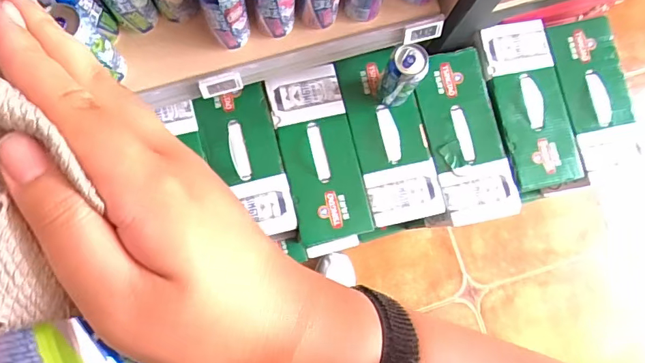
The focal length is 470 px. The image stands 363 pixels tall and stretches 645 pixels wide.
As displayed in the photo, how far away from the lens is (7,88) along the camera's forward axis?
155mm

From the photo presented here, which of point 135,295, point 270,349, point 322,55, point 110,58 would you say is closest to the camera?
point 135,295

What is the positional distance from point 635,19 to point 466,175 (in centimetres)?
117.6

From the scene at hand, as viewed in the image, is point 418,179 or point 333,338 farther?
point 418,179

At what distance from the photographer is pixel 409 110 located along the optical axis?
0.916 m

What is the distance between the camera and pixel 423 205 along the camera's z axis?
904mm

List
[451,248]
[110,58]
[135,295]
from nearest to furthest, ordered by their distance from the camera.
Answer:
[135,295] → [110,58] → [451,248]

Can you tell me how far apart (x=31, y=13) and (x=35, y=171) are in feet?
0.219

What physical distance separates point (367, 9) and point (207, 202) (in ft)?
2.264

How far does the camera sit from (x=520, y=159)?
3.048 ft

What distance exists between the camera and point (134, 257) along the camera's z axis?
164 millimetres

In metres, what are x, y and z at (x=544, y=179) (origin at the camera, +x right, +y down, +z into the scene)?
(0.441, -0.003, 0.938)

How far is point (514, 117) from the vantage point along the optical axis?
3.084 feet

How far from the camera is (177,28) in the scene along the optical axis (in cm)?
80.2

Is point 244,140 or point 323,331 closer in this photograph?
point 323,331

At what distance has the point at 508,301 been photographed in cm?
142.3

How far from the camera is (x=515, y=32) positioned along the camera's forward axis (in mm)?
969

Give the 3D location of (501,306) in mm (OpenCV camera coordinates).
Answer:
(537, 375, 1418)

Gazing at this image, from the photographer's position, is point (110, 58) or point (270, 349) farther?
point (110, 58)

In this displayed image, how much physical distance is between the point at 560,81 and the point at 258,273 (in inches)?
37.56

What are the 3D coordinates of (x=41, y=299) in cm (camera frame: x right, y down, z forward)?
(-9.8, 4.1, 16.4)

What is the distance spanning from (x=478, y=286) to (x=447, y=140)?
2.251 feet

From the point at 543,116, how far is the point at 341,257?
2.206 feet
